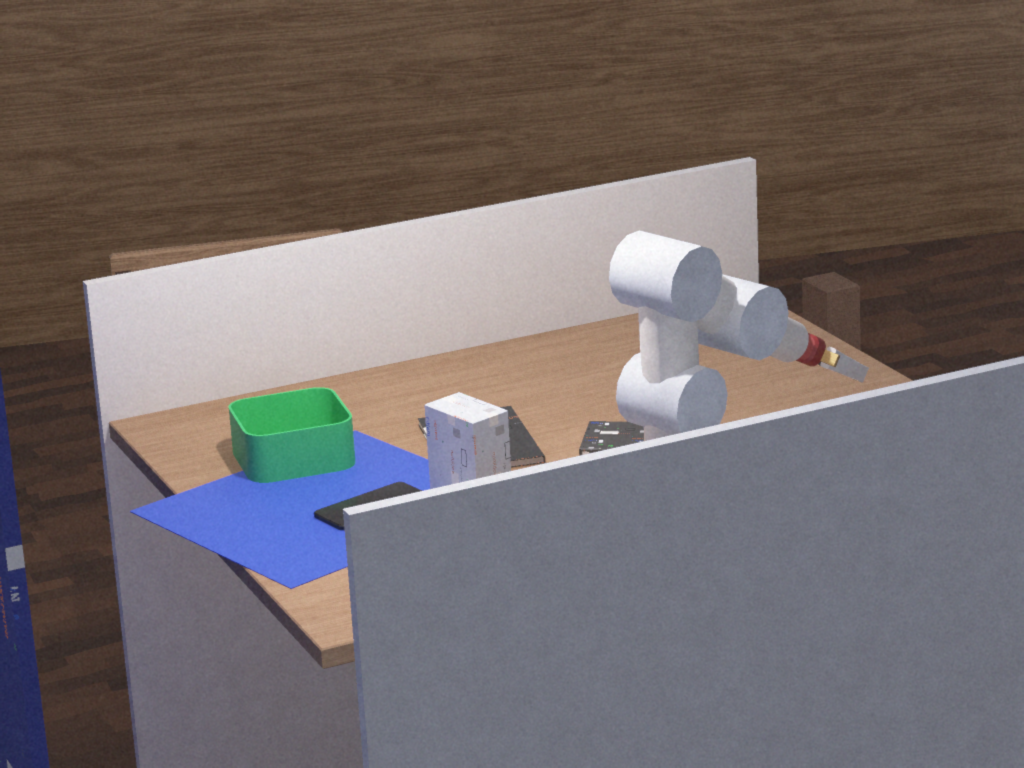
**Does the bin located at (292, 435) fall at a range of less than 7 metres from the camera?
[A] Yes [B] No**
A

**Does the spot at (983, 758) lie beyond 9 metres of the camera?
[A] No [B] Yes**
A

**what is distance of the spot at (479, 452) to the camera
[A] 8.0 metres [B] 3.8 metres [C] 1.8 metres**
B

